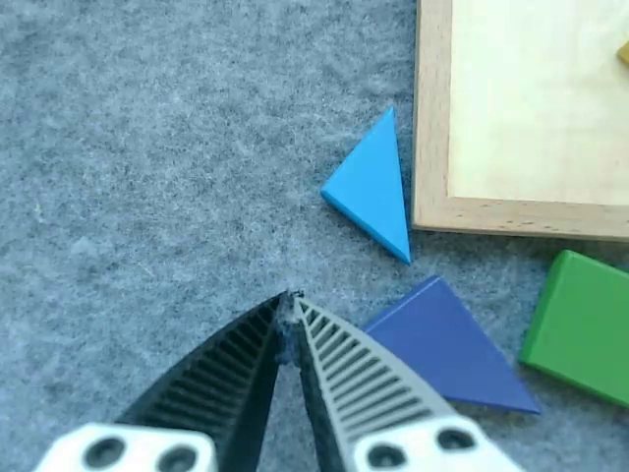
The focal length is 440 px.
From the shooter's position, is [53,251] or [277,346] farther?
[53,251]

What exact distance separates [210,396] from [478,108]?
110 mm

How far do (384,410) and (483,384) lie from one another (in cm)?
4.7

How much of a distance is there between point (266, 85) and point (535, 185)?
8.7cm

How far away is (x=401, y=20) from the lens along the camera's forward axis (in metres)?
0.143

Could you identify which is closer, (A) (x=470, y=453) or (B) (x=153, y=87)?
(A) (x=470, y=453)

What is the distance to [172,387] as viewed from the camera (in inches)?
3.45

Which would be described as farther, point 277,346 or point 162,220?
point 162,220

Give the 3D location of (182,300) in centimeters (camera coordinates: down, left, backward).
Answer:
(2.0, 4.1, -13.6)

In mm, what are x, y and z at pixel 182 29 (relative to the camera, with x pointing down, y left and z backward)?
(-68, 44, -147)

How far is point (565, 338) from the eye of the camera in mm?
119

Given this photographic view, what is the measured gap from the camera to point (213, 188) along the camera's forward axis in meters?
0.140

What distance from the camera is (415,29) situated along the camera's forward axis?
14.2 cm

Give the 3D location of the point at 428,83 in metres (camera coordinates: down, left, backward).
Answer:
(-0.045, -0.033, -0.131)

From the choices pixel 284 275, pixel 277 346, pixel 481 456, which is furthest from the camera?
pixel 284 275

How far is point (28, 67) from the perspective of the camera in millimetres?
150

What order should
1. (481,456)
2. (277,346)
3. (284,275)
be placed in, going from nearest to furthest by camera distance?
(481,456)
(277,346)
(284,275)

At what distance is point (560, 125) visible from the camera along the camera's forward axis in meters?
0.133

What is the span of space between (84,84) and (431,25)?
0.370 feet

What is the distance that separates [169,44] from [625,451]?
0.183 m

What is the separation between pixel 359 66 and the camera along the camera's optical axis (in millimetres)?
141

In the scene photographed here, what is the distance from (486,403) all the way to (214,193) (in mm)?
98

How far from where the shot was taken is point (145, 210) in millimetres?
140
